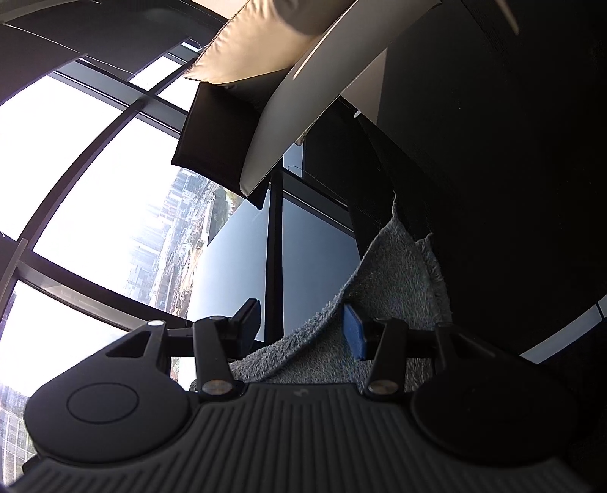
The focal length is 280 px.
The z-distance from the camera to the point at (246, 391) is 0.2 ft.
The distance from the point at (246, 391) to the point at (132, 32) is 11.5 ft.
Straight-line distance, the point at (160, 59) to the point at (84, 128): 6.0 ft.
